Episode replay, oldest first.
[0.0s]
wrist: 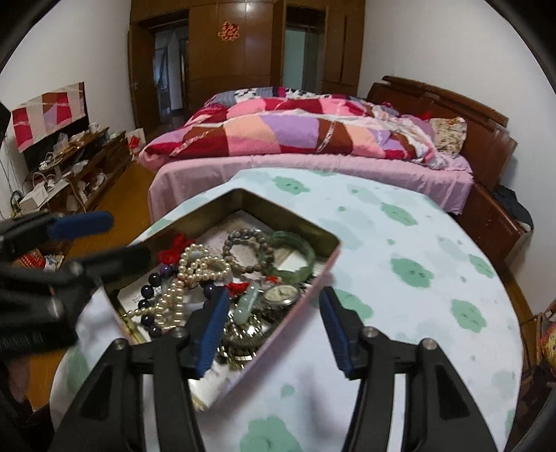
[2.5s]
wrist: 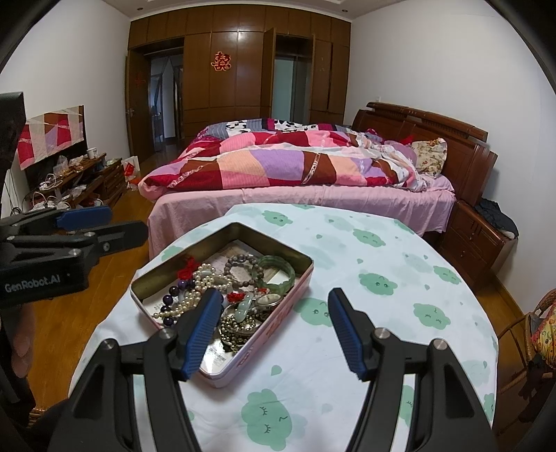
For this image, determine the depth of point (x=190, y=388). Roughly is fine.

Point (x=190, y=388) sits about 16 cm away.

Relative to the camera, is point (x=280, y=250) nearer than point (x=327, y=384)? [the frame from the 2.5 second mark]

no

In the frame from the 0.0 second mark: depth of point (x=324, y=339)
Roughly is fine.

Somewhere near 17 cm.

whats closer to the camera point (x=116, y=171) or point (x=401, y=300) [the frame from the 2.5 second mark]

Point (x=401, y=300).

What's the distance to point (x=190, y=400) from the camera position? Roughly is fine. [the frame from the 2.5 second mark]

Its depth is about 15 cm.

